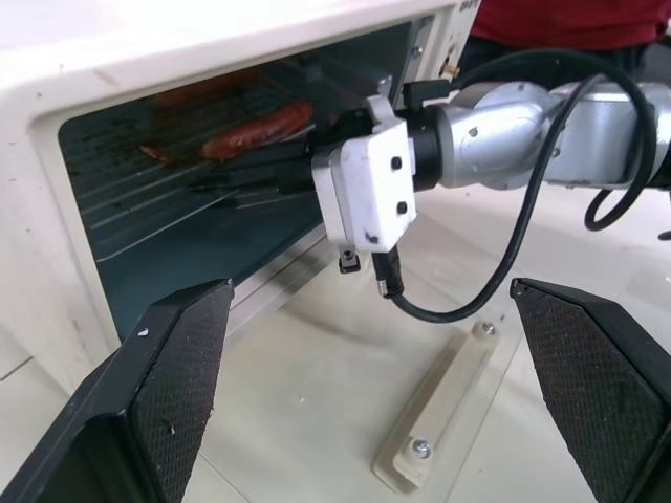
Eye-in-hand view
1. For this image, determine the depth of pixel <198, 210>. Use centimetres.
29 cm
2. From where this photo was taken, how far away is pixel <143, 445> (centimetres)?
6 cm
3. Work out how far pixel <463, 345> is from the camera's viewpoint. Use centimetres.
30 cm
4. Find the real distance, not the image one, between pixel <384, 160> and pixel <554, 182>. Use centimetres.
12 cm
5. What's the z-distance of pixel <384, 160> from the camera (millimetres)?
172 mm
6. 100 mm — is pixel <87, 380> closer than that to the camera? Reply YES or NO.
YES
